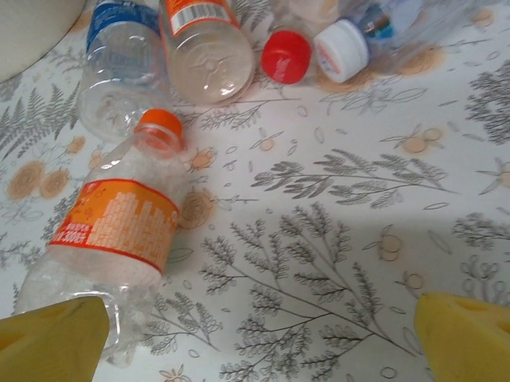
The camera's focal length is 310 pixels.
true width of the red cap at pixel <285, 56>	0.029 m
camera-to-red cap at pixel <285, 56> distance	0.183 m
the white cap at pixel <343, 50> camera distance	0.174 m
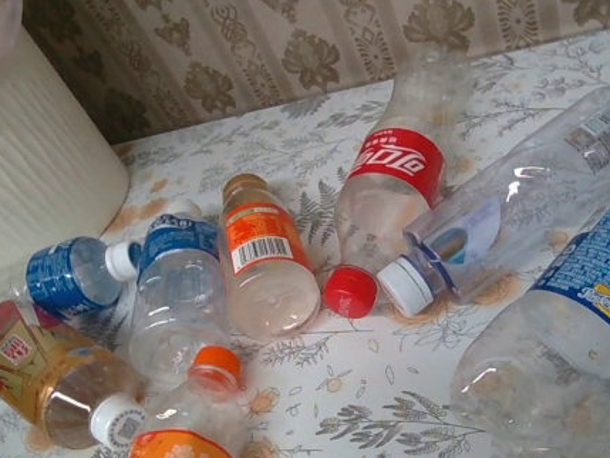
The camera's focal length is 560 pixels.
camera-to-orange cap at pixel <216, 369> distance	0.342 m
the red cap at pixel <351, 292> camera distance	0.319 m
